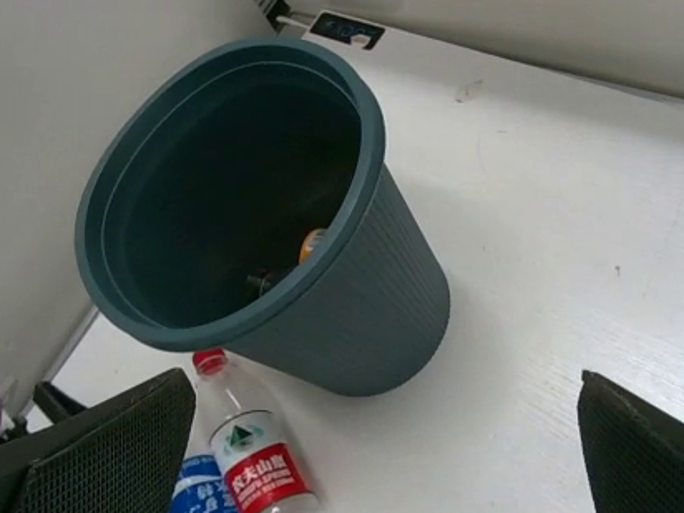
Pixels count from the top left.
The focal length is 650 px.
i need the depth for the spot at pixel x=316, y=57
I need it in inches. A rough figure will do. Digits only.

18

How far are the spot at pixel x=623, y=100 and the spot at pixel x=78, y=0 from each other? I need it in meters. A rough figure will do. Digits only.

0.58

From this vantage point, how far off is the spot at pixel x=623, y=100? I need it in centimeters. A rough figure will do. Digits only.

61

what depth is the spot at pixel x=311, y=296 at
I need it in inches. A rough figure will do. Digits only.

16

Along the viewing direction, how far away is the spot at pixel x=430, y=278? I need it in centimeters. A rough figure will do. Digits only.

54

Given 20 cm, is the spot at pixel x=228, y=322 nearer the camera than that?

no

